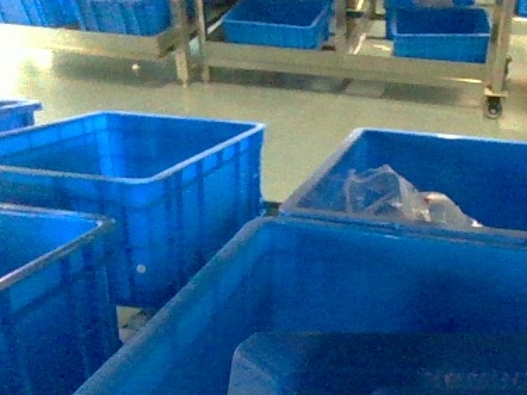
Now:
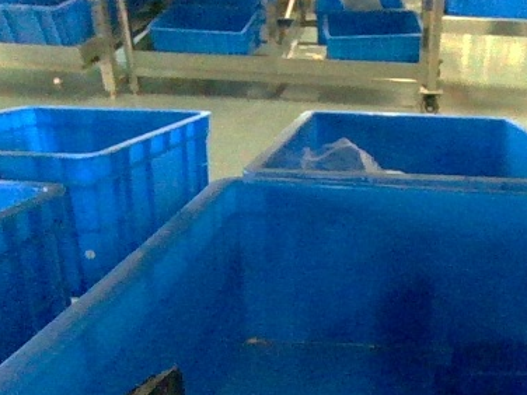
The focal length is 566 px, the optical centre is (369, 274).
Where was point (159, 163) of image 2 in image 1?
[211, 180]
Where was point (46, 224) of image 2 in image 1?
[99, 256]
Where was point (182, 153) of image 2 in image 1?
[235, 168]
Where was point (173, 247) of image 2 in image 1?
[199, 301]
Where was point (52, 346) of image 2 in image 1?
out of view
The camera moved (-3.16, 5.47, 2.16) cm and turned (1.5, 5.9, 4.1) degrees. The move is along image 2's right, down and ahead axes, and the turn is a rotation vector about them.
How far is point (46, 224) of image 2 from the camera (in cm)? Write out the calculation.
In image 1: (99, 256)
Lens distortion: small
Corrected for the turn = (99, 256) rotated by (-1.5, -5.9, -4.1) degrees = (23, 293)
Disparity in y = 293 - 224 = 69 px
Pixels from centre = 293 - 274 = 19 px
Depth = (focal length * move down - pixels from centre * move ahead) / disparity = (566 * 5.47 - 19 * 2.16) / 69 = (3096.02 - 41.04) / 69 = 3054.98 / 69 = 44.3 cm
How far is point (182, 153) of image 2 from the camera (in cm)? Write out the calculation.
In image 1: (235, 168)
Lens distortion: small
Corrected for the turn = (235, 168) rotated by (-1.5, -5.9, -4.1) degrees = (165, 192)
Disparity in y = 192 - 153 = 39 px
Pixels from centre = 192 - 274 = -82 px
Depth = (focal length * move down - pixels from centre * move ahead) / disparity = (566 * 5.47 - (-82) * 2.16) / 39 = (3096.02 - (-177.12)) / 39 = 3273.14 / 39 = 83.9 cm
